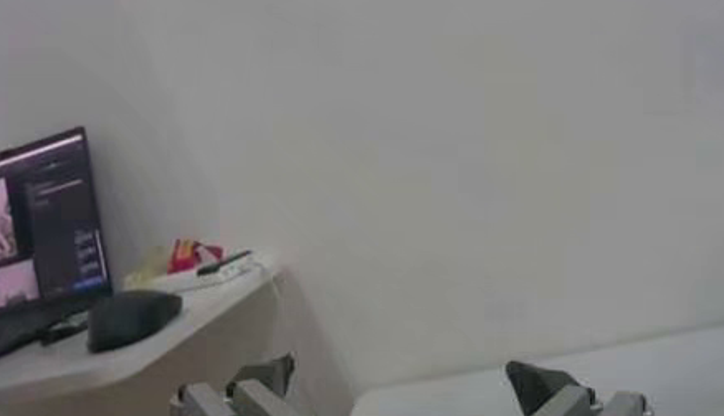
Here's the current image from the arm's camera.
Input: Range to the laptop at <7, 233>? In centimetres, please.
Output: I'd say 80.1cm.
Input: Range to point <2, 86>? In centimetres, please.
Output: I'd say 81.3cm.
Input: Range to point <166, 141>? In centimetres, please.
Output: I'd say 76.0cm.
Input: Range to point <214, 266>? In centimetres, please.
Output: I'd say 65.2cm.
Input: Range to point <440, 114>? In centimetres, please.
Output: I'd say 66.4cm.
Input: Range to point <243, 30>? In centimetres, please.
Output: I'd say 71.2cm.
